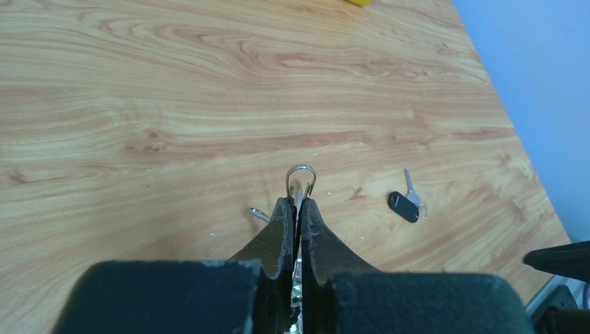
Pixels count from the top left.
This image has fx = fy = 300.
What's the spatial distance between the spot at (99, 28) and the spot at (342, 67), in centimetres? Roughly is fine. Leave out the unit.
Answer: 25
I want to know how far the spot at (97, 53) is from the camera. [centimetres] Roughly is fine. Leave out the unit.
Answer: 22
Depth of the spot at (78, 233) from the viewer, in centimetres? Roughly is fine. Leave out the unit.
Answer: 17
The spot at (24, 34) closer than 40 cm to the lens? Reply YES or NO.
Answer: YES
